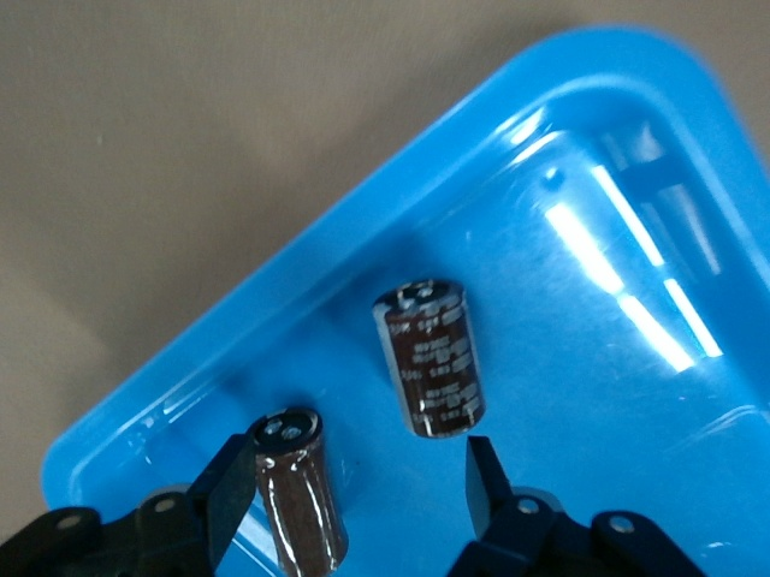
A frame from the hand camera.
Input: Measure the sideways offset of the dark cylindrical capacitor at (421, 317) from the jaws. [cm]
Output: Right 2.0 cm.
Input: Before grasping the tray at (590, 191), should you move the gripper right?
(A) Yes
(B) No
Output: (A)
